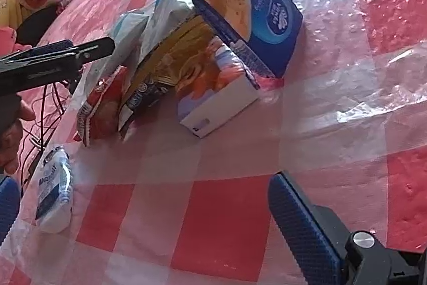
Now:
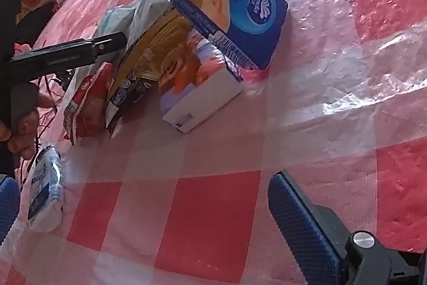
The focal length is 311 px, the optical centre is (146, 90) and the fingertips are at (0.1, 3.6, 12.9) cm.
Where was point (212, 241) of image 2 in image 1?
[228, 241]
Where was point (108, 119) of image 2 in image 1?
[121, 122]
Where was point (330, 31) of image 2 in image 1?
[343, 44]
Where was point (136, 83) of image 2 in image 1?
[153, 87]
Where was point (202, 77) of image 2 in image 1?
[222, 84]
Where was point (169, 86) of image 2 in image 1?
[188, 91]
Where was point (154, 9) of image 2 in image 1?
[175, 15]
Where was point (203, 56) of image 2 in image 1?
[222, 63]
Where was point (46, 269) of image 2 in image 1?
[54, 270]
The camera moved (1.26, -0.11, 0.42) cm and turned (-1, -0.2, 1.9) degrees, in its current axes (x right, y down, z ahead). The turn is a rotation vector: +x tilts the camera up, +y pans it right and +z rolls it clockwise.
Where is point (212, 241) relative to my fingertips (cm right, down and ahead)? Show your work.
In image 1: (228, 241)
Lens distortion: too large to triangulate
Depth ≈ 13.6 cm
Right of the camera ≈ 3.2 cm
Down from the camera ≈ 7.3 cm
Offset = (right, down, depth) − fingertips = (3.2, 7.3, 13.6) − (0.1, 3.6, 12.9) = (3.1, 3.7, 0.7) cm
Between the fingers? no
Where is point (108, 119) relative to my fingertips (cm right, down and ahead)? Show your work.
In image 1: (121, 122)
Lens distortion: small
Without the rotation = (121, 122) rotated by (1, 0.2, -1.9) degrees = (123, 117)
Parallax in x = 123 − 108 = 15 px
Pixels from centre = 123 − 146 = -23 px
Depth = (focal length × move right − pixels from centre × move ahead) ÷ parallax = (311 × 1.26 − (-23) × 0.42) ÷ 15 = (391.86 − (-9.66)) ÷ 15 = 401.52 ÷ 15 = 26.8 cm
Right of the camera = (x − centre x) × depth ÷ focal length = (108 − 146) × 26.8 ÷ 311 = -3.3 cm
Down from the camera = (y − centre y) × depth ÷ focal length = (119 − 90) × 26.8 ÷ 311 = 2.5 cm
Offset = (right, down, depth) − fingertips = (-3.3, 2.5, 26.8) − (0.1, 3.6, 12.9) = (-3.4, -1.1, 13.9) cm
Between the fingers? no
